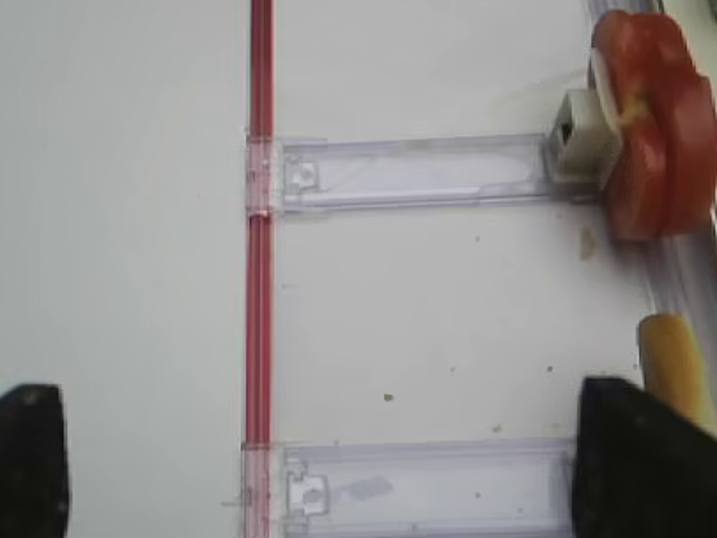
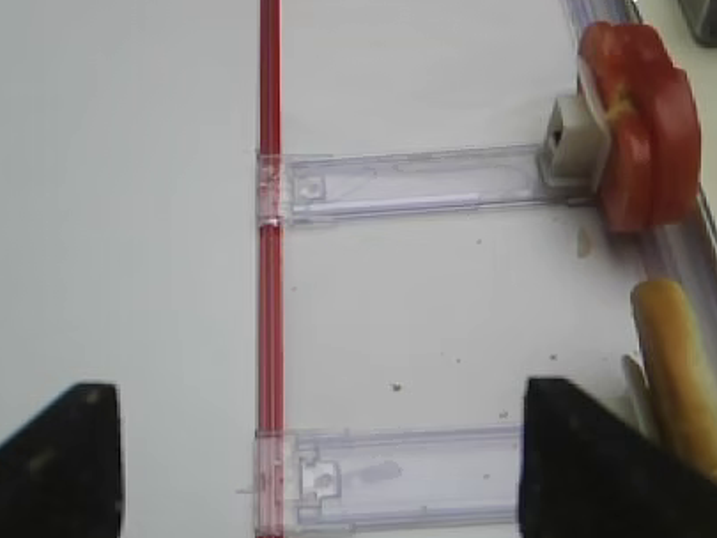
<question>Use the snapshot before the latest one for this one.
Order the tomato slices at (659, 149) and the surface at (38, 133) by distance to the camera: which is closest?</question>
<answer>The tomato slices at (659, 149).</answer>
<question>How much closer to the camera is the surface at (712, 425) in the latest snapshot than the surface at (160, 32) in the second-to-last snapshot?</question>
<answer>16.9 cm.</answer>
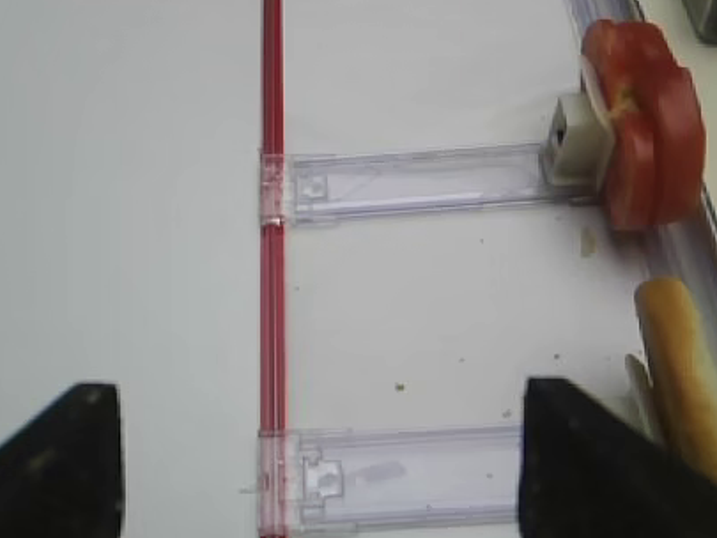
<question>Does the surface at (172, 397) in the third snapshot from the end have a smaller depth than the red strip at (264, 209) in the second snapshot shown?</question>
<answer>Yes.</answer>
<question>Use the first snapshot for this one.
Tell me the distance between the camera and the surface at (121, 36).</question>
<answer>42.1 cm.</answer>
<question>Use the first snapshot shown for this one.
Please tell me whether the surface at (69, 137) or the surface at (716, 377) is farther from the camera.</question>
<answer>The surface at (69, 137).</answer>
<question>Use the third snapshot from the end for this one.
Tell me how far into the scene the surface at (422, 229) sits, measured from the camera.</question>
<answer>37.6 cm.</answer>
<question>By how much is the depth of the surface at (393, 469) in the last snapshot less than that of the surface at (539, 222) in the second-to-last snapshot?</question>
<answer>5.8 cm.</answer>
